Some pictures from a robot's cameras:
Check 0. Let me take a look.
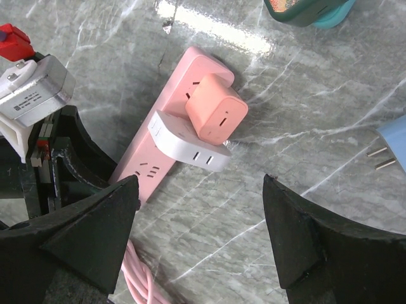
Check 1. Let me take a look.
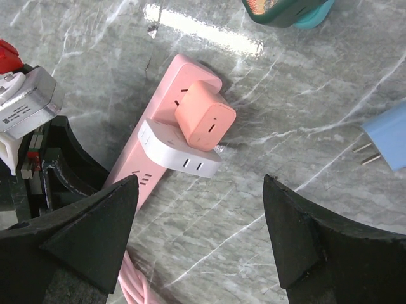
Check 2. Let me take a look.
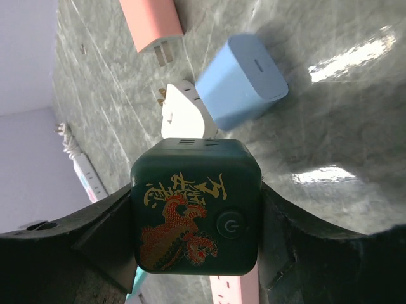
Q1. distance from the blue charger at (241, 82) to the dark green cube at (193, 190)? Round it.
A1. About 6 cm.

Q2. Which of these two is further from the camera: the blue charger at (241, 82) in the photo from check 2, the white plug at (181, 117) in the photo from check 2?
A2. The white plug.

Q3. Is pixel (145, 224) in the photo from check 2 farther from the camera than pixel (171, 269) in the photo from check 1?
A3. No.

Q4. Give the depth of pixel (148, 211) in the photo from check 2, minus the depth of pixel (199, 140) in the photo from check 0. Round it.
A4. -9 cm.

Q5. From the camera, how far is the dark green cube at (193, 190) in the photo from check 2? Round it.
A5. About 10 cm.

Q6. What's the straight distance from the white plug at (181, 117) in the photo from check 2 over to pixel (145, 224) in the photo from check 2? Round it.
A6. About 12 cm.

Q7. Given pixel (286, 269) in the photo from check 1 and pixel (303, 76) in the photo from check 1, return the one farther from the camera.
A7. Pixel (303, 76) in the photo from check 1.

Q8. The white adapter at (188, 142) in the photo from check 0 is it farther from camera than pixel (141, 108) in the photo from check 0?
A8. No.

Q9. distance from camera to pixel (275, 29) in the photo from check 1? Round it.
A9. About 21 cm.

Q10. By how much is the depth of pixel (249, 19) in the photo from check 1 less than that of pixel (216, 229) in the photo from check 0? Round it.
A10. 7 cm.

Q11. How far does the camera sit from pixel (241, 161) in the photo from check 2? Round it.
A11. About 10 cm.

